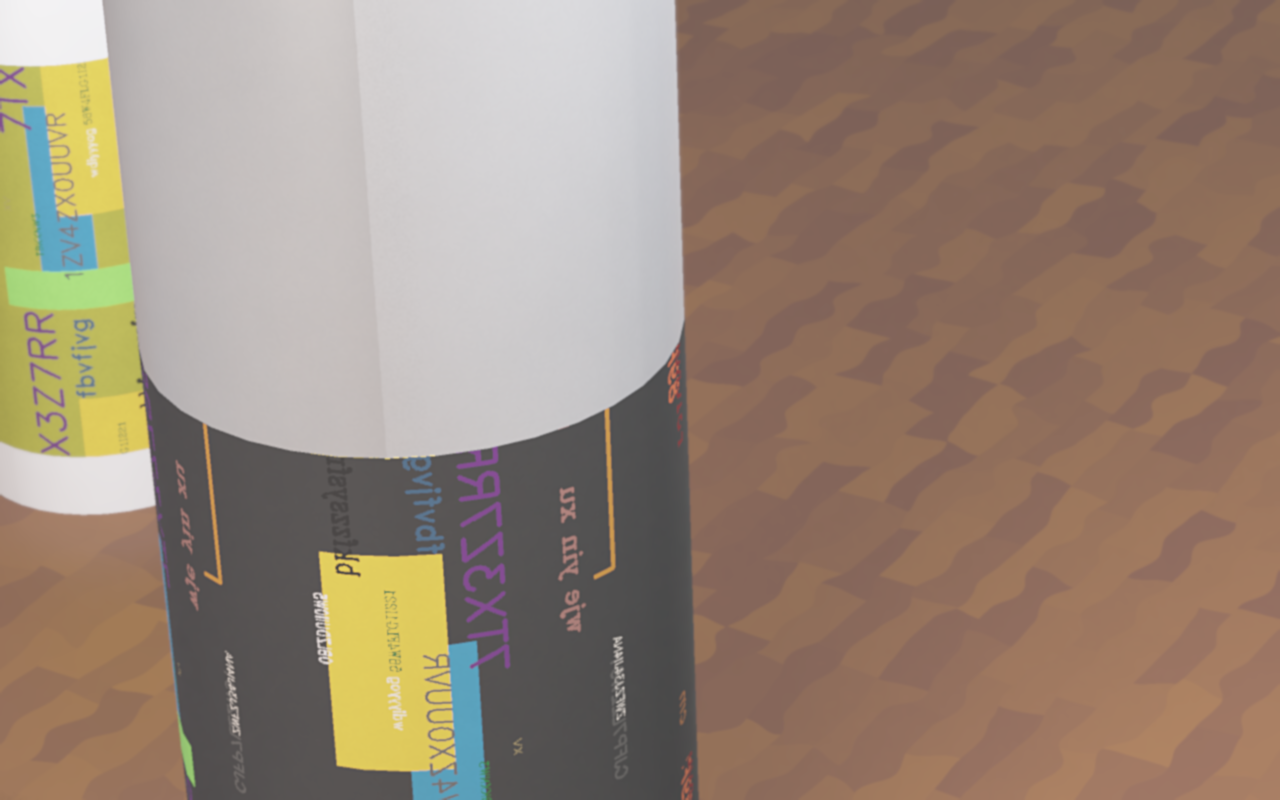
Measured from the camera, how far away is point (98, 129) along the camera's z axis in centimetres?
83.5

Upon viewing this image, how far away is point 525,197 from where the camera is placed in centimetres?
57.0

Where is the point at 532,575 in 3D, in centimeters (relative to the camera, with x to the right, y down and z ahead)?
(-1.7, 2.7, 60.1)

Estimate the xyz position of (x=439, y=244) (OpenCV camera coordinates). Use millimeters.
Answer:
(-30, -23, 569)

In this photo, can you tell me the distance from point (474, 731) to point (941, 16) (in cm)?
54.1

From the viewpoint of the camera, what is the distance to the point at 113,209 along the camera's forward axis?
845 millimetres

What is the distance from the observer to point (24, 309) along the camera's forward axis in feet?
2.810

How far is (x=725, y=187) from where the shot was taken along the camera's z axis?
1019 mm

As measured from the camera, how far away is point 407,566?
1.951 feet

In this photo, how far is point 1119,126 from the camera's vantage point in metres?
1.044

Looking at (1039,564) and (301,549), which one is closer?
(301,549)

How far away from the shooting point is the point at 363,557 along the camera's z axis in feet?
1.950

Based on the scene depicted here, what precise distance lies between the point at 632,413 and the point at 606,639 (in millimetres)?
39

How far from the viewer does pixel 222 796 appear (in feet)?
2.083

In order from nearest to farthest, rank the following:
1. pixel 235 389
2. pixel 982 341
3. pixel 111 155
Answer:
pixel 235 389, pixel 111 155, pixel 982 341

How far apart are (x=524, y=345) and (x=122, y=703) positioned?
25.7 centimetres

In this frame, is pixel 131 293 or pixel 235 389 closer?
pixel 235 389

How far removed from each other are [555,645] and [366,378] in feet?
0.192

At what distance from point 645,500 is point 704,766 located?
7.14 inches

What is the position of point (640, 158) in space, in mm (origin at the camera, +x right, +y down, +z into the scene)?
(0, -37, 586)

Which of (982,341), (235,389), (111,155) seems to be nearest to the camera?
(235,389)

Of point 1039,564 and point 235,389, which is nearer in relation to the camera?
point 235,389

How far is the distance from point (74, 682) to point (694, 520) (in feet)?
0.477
